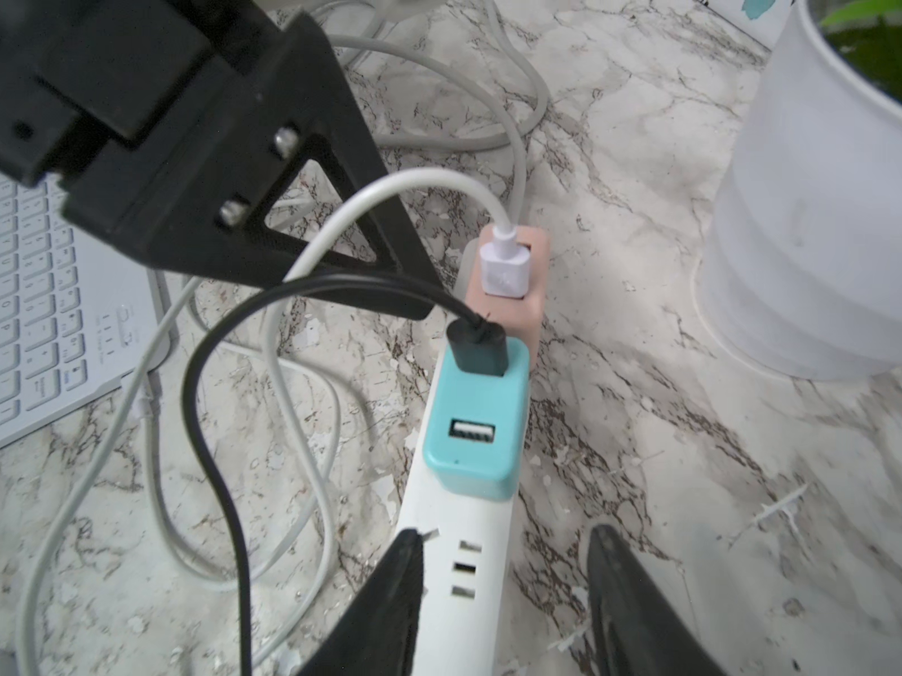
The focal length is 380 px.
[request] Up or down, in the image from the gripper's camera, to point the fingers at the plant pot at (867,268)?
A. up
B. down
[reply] A.
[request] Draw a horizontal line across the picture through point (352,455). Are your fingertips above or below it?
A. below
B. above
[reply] A.
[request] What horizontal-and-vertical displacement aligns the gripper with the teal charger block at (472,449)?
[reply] Left by 0.7cm and up by 1.7cm.
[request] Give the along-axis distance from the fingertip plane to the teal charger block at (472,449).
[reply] 1.5cm.
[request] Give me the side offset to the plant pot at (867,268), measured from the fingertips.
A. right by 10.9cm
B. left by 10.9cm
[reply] A.
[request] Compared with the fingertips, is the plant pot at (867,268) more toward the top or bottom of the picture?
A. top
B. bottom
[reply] A.
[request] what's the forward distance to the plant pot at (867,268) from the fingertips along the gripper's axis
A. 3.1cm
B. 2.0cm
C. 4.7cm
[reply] C.
